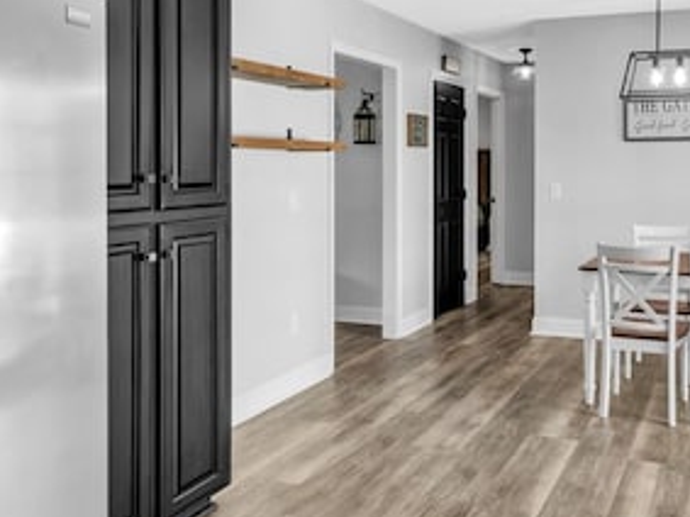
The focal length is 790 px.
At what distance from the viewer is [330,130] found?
5.11 m

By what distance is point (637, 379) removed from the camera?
15.7ft

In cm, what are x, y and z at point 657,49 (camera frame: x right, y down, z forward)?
(226, -151, 534)

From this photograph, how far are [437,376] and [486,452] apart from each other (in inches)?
53.2

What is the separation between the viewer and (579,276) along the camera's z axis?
592cm

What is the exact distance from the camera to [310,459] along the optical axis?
3745mm

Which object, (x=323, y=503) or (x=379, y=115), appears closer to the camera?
(x=323, y=503)

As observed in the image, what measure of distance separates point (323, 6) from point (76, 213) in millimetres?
3131

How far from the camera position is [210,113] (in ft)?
9.73

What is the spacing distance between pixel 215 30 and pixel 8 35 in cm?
109

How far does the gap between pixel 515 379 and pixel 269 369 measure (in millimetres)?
1491

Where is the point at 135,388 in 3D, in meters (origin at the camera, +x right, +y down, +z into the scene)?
(-0.64, 0.40, 2.73)

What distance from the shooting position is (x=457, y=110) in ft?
23.3

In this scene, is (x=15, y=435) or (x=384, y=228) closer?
(x=15, y=435)

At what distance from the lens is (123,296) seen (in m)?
2.65

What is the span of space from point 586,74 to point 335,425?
327cm

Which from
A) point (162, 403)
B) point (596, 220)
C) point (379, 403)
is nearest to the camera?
point (162, 403)

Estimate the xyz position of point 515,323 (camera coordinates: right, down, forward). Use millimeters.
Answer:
(1448, 539, 6595)

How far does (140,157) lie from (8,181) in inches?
27.0

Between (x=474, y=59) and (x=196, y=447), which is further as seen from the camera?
(x=474, y=59)

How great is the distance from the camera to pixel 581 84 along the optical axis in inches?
226

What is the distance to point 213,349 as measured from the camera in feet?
10.2

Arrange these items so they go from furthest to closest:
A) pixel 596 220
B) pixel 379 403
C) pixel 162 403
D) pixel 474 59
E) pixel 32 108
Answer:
pixel 474 59 → pixel 596 220 → pixel 379 403 → pixel 162 403 → pixel 32 108
